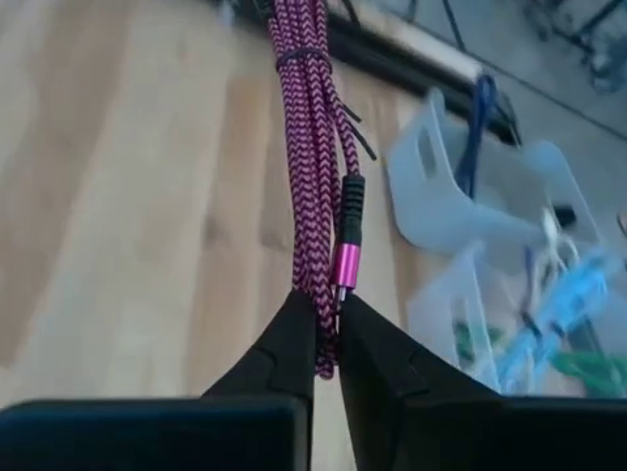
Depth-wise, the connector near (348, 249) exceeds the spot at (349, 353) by 2.1 centimetres.
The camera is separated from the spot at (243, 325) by 28.8 centimetres.
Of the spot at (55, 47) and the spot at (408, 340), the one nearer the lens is the spot at (408, 340).
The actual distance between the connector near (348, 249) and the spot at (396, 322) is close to 26.8 centimetres.
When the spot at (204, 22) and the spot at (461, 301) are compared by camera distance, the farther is the spot at (204, 22).
